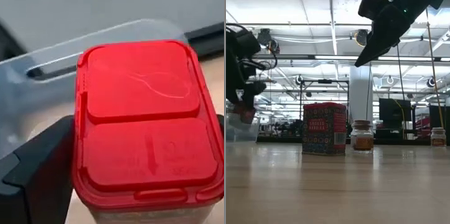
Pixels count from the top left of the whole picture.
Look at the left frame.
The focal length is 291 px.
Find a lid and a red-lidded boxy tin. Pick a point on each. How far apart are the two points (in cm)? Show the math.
Lid: pixel (81, 160), depth ≈ 8.4 cm
Red-lidded boxy tin: pixel (149, 124), depth ≈ 8.9 cm
Difference across the image ≈ 2.2 cm
Depth difference = 8.9 - 8.4 = 0.5 cm
Distance = √(difference across the image² + depth difference²) = √(2.2² + 0.5²) = 2.3 cm
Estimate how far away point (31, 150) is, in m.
0.075
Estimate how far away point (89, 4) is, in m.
1.361
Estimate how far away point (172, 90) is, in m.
0.098
